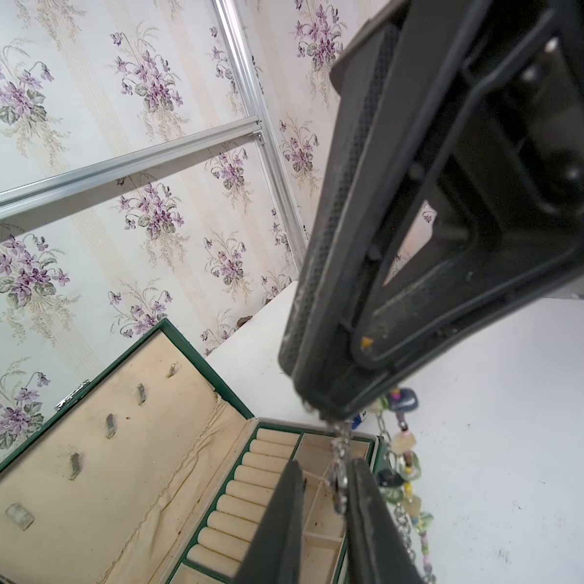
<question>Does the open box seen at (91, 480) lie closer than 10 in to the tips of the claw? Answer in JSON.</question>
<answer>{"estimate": false}</answer>
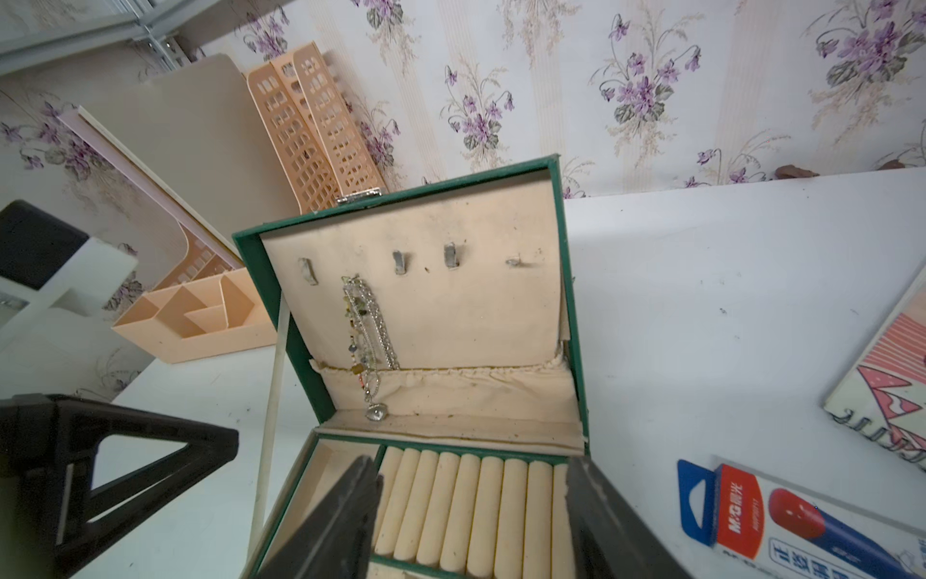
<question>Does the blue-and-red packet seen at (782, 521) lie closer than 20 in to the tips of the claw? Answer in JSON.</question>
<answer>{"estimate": true}</answer>
